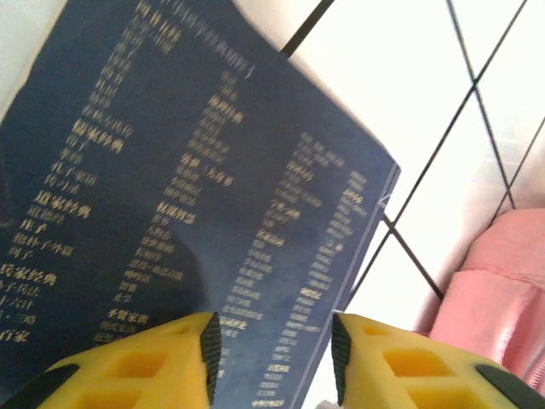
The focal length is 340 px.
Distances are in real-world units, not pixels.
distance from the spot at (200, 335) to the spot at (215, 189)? 4.1 cm
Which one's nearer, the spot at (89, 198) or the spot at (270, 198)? the spot at (89, 198)
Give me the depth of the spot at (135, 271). 8.9 cm
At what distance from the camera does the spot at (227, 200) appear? 10.1 cm
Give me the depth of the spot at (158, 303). 9.5 cm
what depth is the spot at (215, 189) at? 9.8 cm
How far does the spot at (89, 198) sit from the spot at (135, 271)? 2.3 cm
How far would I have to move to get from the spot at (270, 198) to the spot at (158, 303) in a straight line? 4.6 cm
